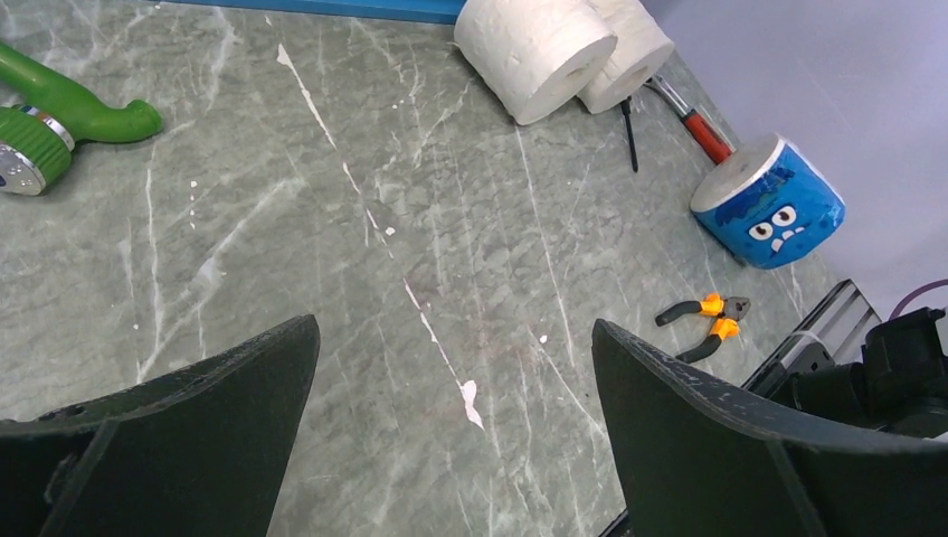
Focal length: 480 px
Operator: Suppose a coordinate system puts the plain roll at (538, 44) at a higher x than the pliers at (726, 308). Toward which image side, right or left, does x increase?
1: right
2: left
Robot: 2: left
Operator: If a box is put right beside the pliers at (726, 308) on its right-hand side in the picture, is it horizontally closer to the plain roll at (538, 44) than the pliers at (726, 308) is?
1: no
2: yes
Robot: 1: no
